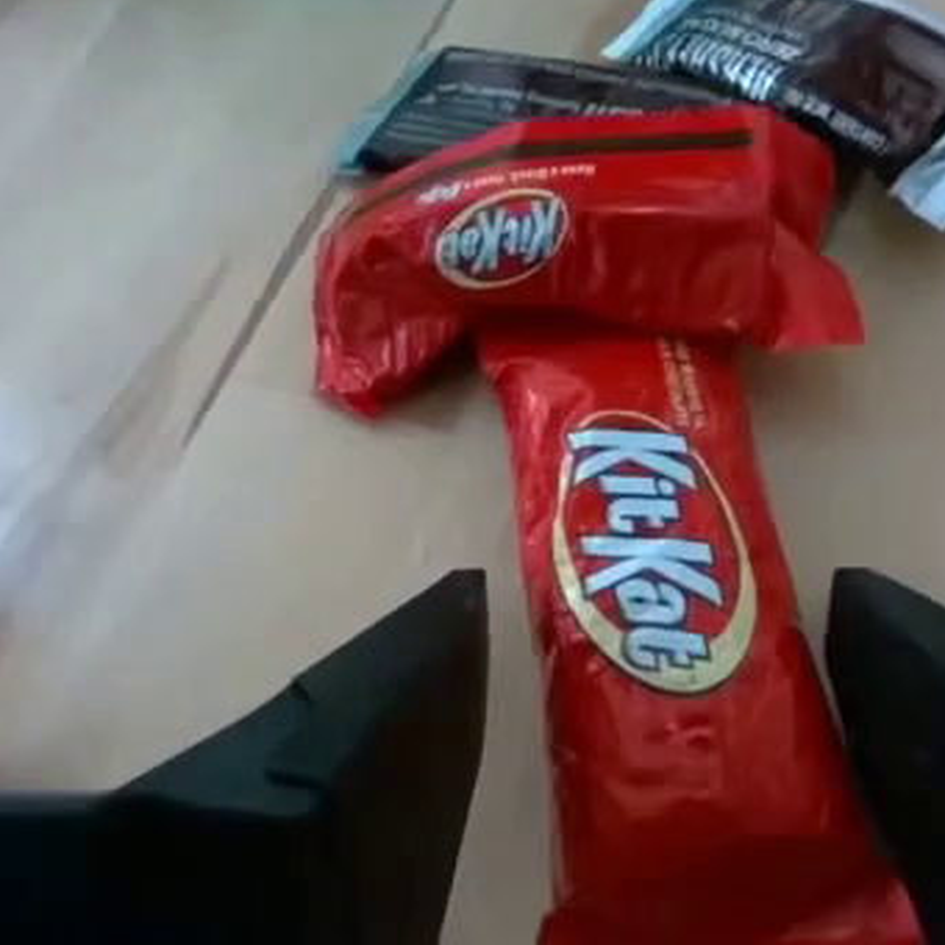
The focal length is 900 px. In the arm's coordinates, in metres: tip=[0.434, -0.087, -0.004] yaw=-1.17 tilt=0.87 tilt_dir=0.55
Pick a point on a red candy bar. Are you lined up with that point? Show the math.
Red candy bar: pixel (665, 612)
Where the gripper would land if it went straight down: (666, 609)
Gap right in the image ~ 0.001 m
Gap up in the image ~ -0.005 m
Image right, in the arm's axes = (cos(yaw), sin(yaw)) = (cos(-1.17), sin(-1.17)) = (0.390, -0.921)
Image up, in the arm's axes = (-sin(yaw), cos(yaw)) = (0.921, 0.390)
Move = gap right * image right + gap up * image up = 0.001 * (0.390, -0.921) + (-0.005) * (0.921, 0.390) = (-0.004, -0.003) m
Goal = tip + move = (0.434, -0.087) + (-0.004, -0.003) = (0.430, -0.090) m
Length of the move = sqrt((-0.004)**2 + (-0.003)**2) = 0.005 m
Lined up (within 0.02 m)? 0.005 < 0.02, so yes
